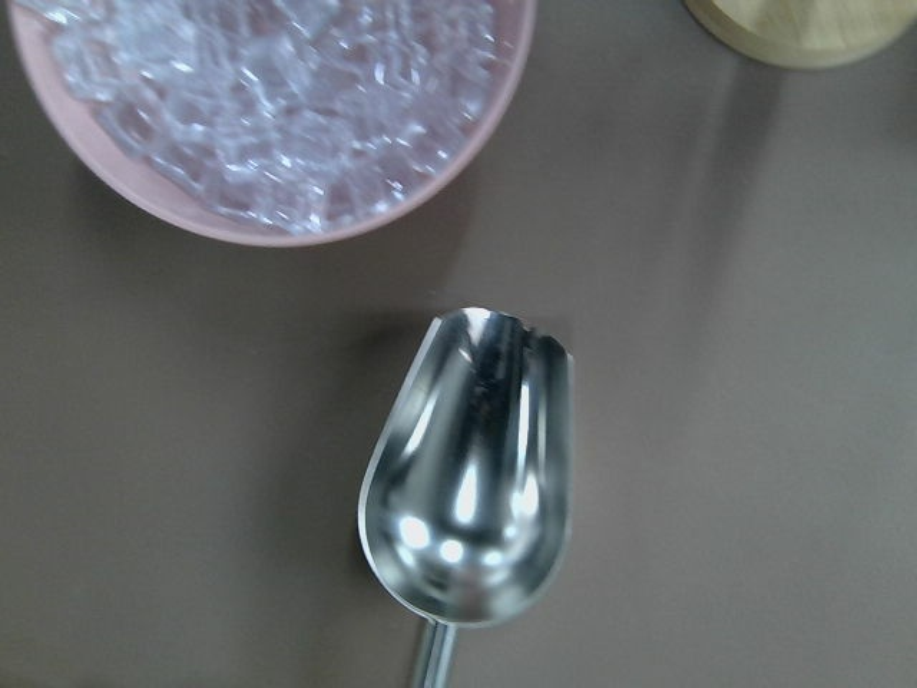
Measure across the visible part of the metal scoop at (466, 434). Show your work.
True span ≈ 14.5 cm
Edges: (459, 625), (471, 308)
Apparent span = sqrt((471 - 459)^2 + (625 - 308)^2) = 317 px
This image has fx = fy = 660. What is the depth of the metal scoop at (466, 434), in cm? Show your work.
Depth = focal length * true span / apparent span = 660 * 14.5 / 317 = 30.2 cm
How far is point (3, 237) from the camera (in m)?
0.341
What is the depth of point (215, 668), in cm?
34.7
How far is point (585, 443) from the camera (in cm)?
34.6
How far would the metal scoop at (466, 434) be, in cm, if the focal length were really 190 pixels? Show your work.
Depth = focal length * true span / apparent span = 190 * 14.5 / 317 = 8.7 cm
